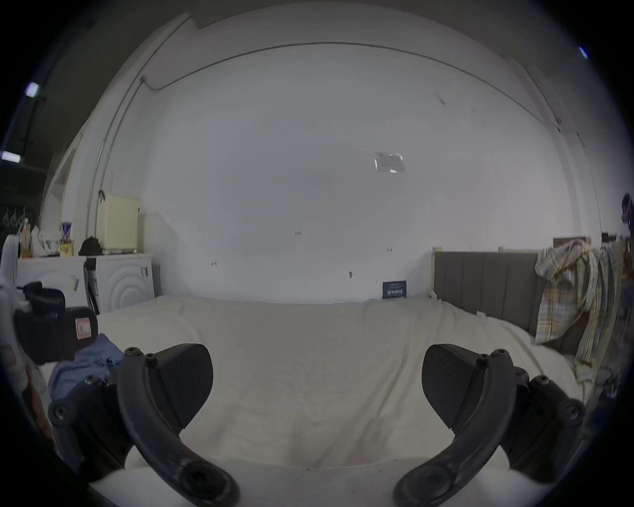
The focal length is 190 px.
The estimated depth of point (x=407, y=325) from the camera is 0.69 metres.
As for point (x=360, y=216) and point (x=242, y=336), the farther away is point (x=360, y=216).
Checking point (x=408, y=302) against point (x=448, y=202), the one with less depth is point (x=408, y=302).
Point (x=242, y=336) and point (x=303, y=297) sit about 0.62 metres from each other.
The estimated distance from point (x=407, y=325) to point (x=360, y=216) is 0.78 metres.
